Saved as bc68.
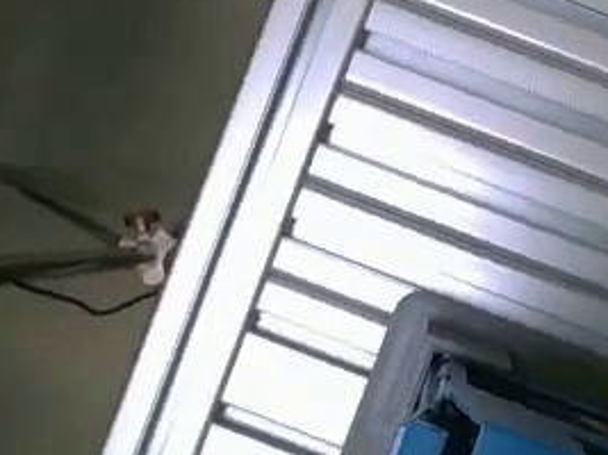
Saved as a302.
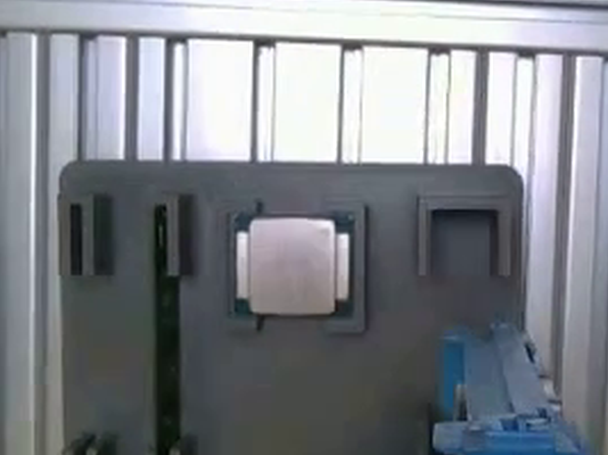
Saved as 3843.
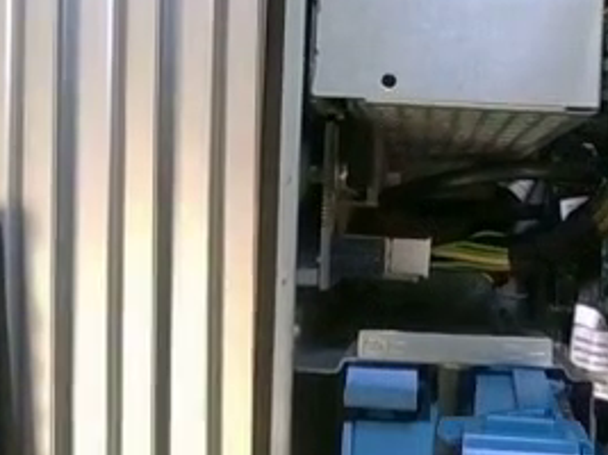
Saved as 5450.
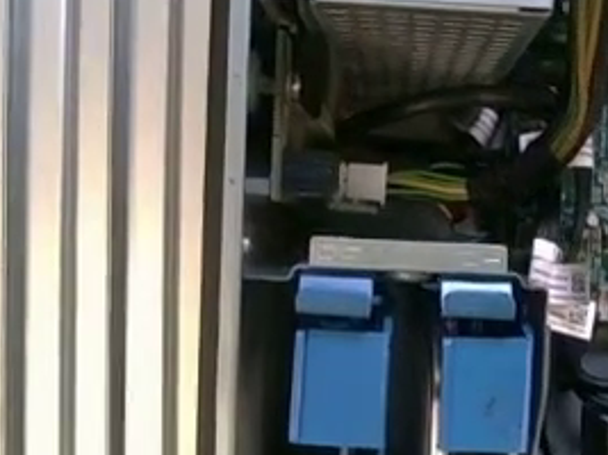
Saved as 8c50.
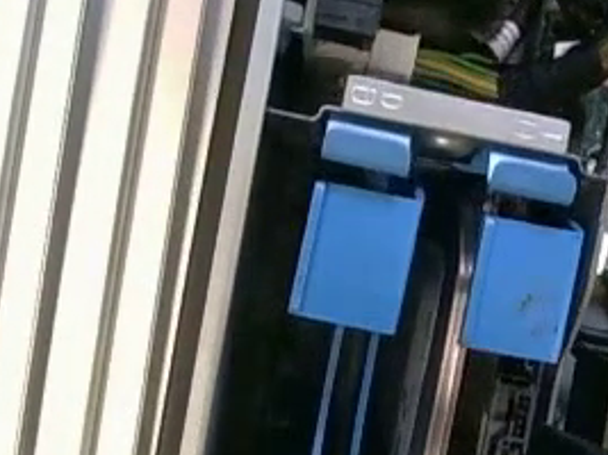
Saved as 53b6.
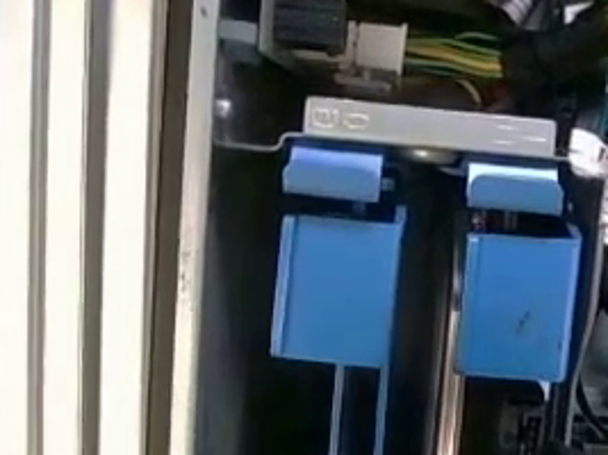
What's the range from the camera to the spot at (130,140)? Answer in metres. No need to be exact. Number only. 0.3
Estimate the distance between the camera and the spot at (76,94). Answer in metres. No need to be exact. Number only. 0.3
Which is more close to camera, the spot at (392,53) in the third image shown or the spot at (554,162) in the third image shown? spot at (392,53) in the third image shown
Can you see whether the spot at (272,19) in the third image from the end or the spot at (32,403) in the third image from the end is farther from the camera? spot at (32,403) in the third image from the end
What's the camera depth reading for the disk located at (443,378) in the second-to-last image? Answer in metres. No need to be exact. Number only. 0.2
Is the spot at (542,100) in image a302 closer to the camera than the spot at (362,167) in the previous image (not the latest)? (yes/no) No.
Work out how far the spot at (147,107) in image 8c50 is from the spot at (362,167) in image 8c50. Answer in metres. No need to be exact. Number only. 0.2
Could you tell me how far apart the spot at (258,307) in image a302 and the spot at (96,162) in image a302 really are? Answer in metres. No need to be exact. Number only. 0.1
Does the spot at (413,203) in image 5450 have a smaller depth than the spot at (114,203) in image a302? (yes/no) Yes.
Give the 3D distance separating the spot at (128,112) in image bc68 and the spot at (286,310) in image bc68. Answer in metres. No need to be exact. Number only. 0.9
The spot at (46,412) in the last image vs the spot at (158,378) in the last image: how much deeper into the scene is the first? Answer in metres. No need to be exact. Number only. 0.2
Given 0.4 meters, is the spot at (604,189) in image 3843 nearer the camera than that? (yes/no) Yes.
